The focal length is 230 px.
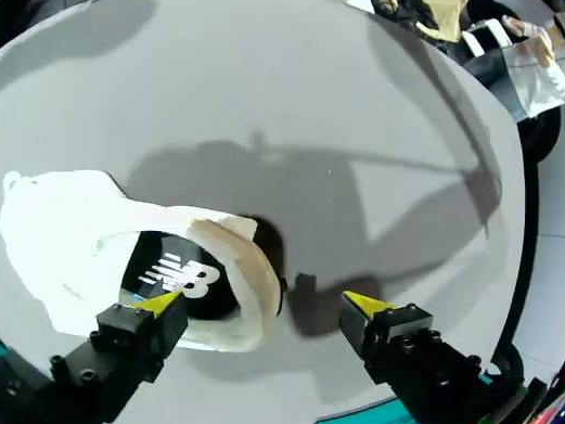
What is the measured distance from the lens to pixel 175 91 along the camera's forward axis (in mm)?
184

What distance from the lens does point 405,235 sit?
24.5 cm

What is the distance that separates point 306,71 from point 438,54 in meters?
0.30

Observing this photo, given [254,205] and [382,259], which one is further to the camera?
[382,259]

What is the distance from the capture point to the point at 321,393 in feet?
0.74

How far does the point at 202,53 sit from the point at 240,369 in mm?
340

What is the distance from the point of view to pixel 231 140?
19.9 cm

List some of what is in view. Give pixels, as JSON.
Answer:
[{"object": "dark insole", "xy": [179, 280]}]

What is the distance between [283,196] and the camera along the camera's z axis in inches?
8.32

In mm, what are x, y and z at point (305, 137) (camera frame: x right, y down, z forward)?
(22, -73, 214)

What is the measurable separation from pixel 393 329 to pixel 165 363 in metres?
0.24

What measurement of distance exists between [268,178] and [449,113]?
1.027ft

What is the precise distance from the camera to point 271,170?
0.21 meters

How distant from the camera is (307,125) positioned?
8.44 inches

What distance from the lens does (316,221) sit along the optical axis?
21.9cm

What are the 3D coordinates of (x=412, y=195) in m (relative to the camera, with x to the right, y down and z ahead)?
(0.158, -0.020, 0.247)

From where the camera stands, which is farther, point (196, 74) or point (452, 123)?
point (452, 123)

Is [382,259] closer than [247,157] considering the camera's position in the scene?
No
